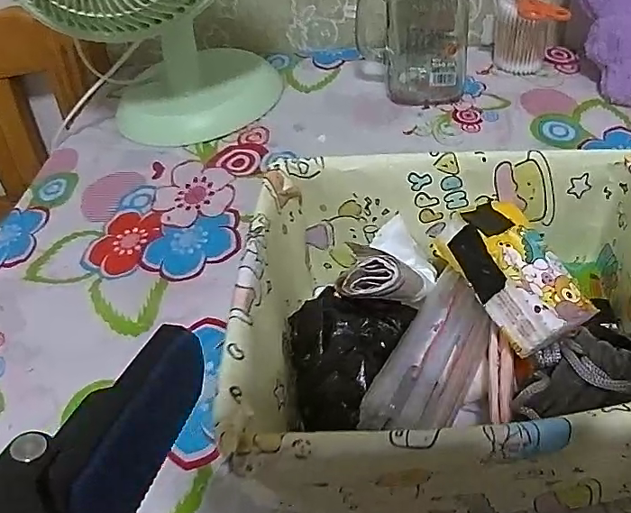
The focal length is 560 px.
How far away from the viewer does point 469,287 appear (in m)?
0.25

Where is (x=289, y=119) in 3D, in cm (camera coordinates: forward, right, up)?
(49.6, -2.5, 12.3)

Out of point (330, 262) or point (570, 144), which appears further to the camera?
point (570, 144)

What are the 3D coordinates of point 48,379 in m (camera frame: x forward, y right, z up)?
(0.312, -0.168, -0.080)

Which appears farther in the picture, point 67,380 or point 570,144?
point 570,144

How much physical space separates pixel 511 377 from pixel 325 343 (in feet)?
0.27

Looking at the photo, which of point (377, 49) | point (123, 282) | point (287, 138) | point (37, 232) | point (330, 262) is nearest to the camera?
point (330, 262)

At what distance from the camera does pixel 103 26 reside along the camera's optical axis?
387mm

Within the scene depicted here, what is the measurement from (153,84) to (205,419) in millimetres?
366

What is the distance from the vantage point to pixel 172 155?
47.1cm

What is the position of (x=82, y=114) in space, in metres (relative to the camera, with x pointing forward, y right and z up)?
(0.550, -0.257, 0.141)

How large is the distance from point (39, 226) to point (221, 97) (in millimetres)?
204

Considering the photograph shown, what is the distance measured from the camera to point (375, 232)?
29.1 centimetres

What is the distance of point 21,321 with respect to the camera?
348 mm

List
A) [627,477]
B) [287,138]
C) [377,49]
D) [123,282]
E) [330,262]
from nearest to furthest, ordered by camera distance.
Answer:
[627,477]
[330,262]
[123,282]
[287,138]
[377,49]

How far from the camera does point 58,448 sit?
0.08 m

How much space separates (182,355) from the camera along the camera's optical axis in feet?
0.37

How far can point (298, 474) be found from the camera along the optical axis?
0.556ft

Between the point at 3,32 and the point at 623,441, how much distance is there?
710 millimetres

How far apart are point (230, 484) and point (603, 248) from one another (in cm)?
23.6

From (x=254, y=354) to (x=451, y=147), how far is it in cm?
29.6

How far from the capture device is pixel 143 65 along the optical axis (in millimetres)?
610

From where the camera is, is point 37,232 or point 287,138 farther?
point 287,138
